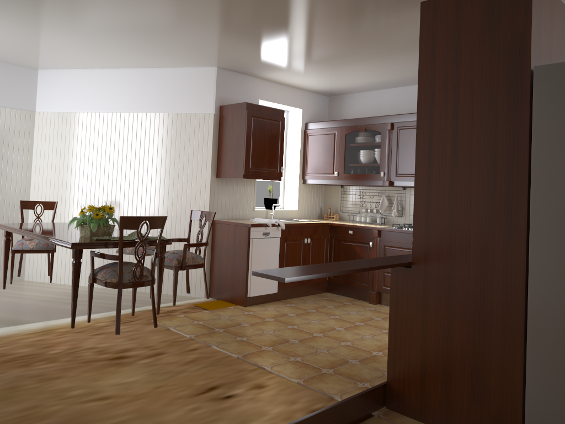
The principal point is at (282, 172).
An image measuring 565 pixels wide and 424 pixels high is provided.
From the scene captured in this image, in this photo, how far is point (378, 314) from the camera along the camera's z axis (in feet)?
15.4

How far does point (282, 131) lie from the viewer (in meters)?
5.29

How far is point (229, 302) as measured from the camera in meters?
4.91

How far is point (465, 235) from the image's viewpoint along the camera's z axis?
237 centimetres

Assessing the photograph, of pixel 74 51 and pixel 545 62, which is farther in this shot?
pixel 74 51

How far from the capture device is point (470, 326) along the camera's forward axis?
91.5 inches

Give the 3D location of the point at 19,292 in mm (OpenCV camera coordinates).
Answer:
(-2684, 1221, 4968)

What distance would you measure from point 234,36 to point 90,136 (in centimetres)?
235

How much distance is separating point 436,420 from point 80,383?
76.7 inches

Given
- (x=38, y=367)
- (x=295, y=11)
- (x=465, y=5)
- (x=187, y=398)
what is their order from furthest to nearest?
(x=295, y=11) > (x=38, y=367) > (x=187, y=398) > (x=465, y=5)

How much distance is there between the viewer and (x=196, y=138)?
17.1ft

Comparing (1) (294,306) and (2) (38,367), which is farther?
(1) (294,306)

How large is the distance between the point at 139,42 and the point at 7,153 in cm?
228

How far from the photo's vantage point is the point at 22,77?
5.60 m

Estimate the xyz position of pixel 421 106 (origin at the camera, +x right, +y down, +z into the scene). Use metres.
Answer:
(0.73, -0.35, 2.58)

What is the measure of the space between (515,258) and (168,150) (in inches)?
153

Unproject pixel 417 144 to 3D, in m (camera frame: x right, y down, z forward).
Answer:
(0.72, -0.15, 2.58)

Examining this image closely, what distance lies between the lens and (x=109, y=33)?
4249mm

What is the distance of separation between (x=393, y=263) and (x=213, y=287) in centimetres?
303

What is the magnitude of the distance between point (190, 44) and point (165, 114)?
3.65ft

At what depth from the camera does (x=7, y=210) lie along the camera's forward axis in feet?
18.0

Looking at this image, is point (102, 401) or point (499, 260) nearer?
point (499, 260)

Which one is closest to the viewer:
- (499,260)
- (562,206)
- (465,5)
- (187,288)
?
(562,206)
